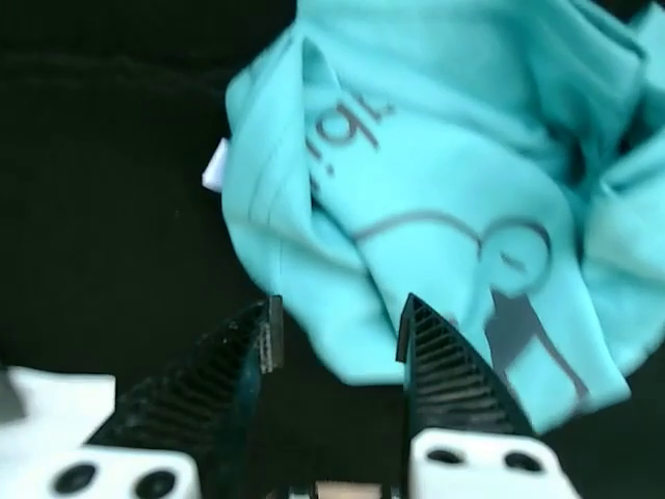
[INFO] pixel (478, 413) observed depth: 0.09 m
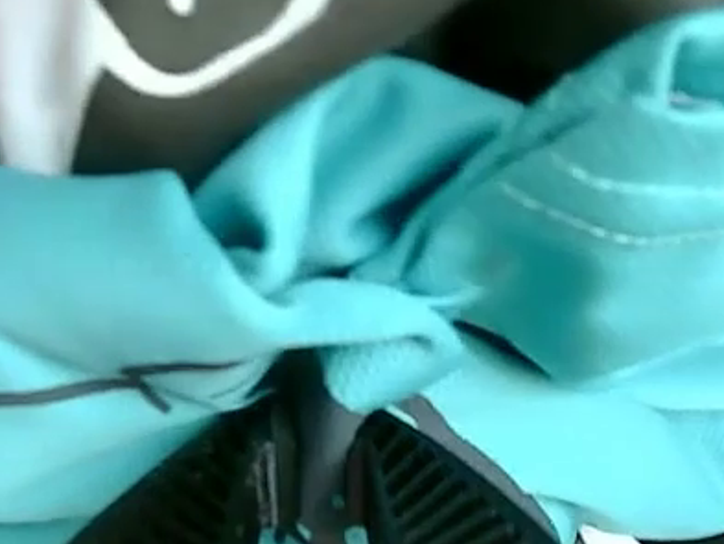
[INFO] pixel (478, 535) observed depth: 0.10 m
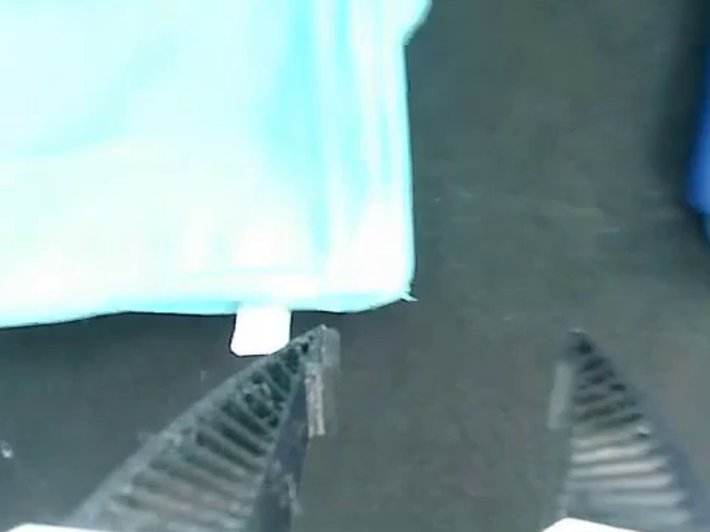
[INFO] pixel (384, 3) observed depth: 0.19 m
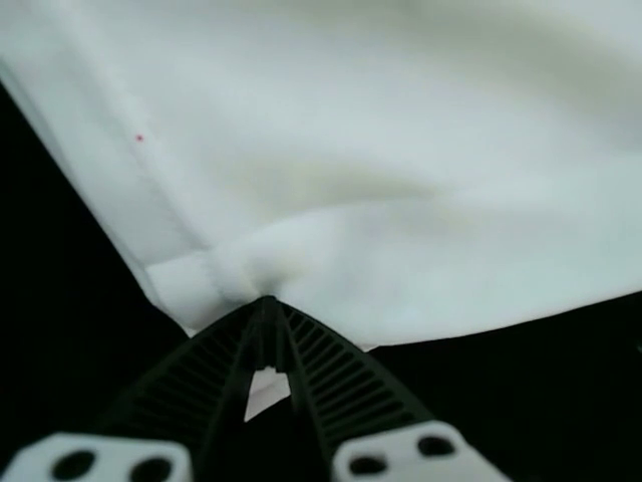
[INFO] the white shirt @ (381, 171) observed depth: 0.13 m
